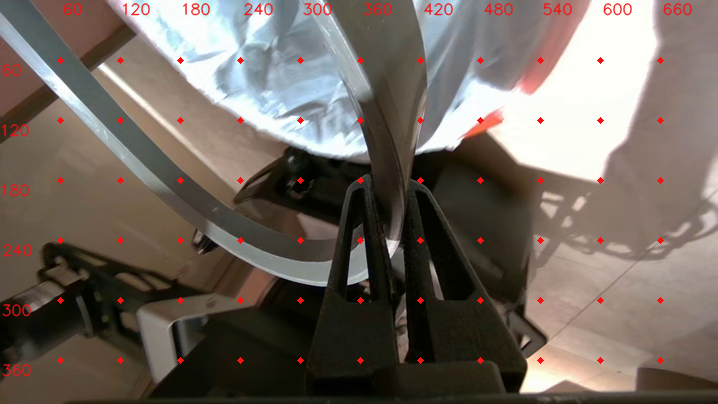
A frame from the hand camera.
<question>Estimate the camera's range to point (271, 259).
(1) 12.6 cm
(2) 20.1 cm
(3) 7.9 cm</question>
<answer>(2) 20.1 cm</answer>
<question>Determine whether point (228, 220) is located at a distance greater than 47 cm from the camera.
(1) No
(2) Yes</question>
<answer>(1) No</answer>
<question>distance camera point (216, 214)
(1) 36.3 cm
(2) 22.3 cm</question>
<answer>(2) 22.3 cm</answer>
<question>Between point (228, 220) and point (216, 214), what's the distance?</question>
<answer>0.9 cm</answer>
